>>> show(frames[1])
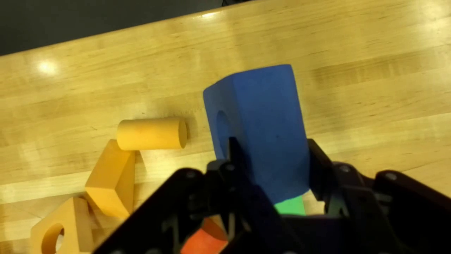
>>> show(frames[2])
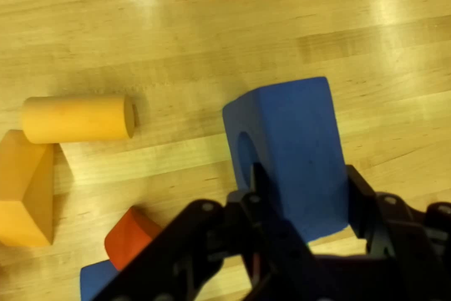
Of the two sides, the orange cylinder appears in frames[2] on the left.
